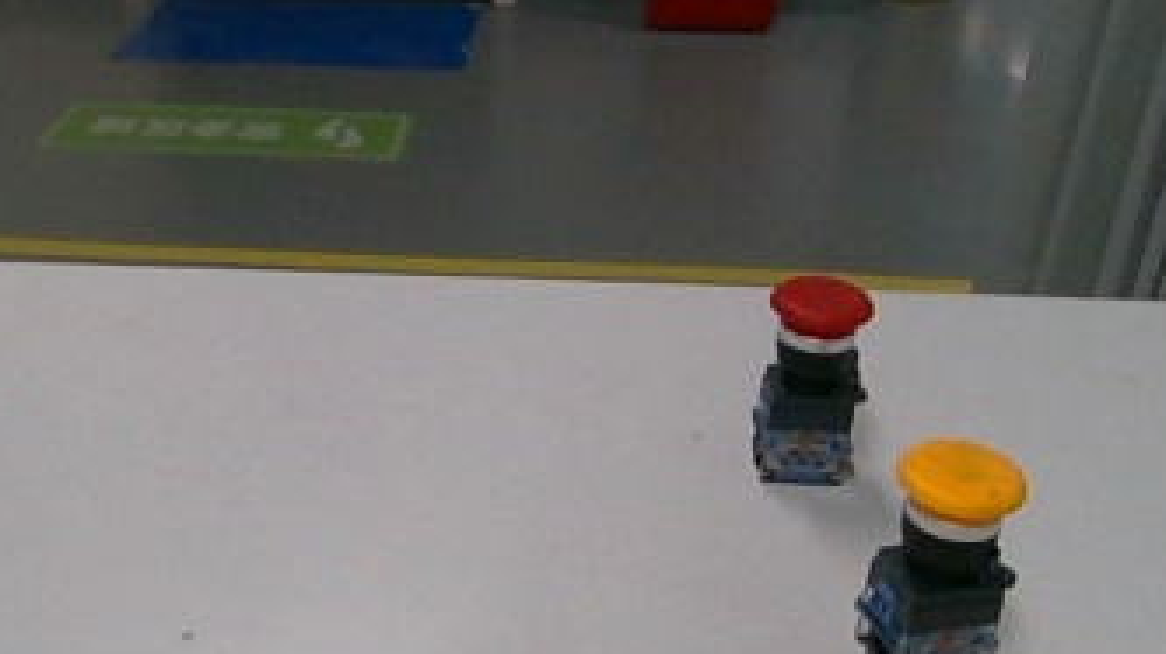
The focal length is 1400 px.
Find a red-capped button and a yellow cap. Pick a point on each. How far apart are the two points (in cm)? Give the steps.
Red-capped button: pixel (828, 309), depth ≈ 51.1 cm
Yellow cap: pixel (968, 484), depth ≈ 40.9 cm
Gap across the image ≈ 6.0 cm
Depth gap = 51.1 - 40.9 = 10.2 cm
Total distance = √(gap across the image² + depth gap²) = √(6.0² + 10.2²) = 11.8 cm
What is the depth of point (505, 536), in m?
0.511
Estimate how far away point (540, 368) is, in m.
0.614
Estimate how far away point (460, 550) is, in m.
0.503
